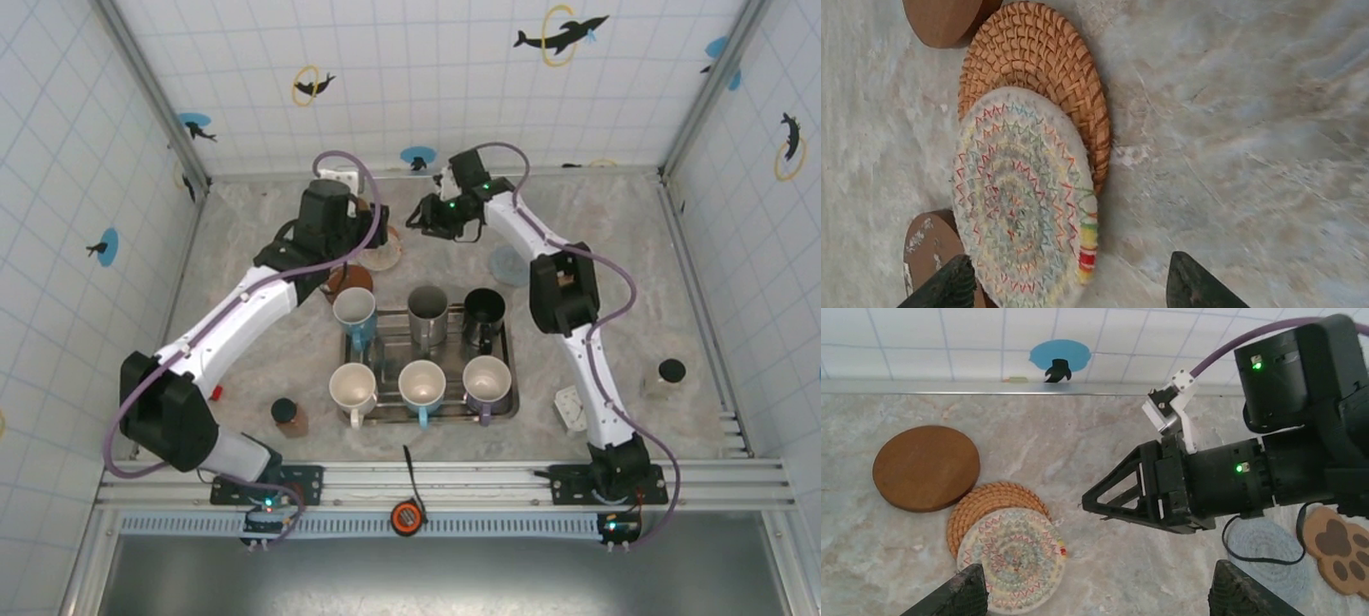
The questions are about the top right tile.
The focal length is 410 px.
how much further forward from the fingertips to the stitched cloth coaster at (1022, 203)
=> The gripper's remaining advance to be level with the stitched cloth coaster at (1022, 203) is 7.9cm.
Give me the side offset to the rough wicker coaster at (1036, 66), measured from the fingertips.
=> The lateral offset of the rough wicker coaster at (1036, 66) from the gripper fingertips is 1.4cm to the left.
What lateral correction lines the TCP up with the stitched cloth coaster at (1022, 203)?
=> Compared with the fingertips, the stitched cloth coaster at (1022, 203) sits off to the side by 2.1cm to the left.
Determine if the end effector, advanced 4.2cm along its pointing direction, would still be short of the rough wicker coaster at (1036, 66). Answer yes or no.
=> Yes
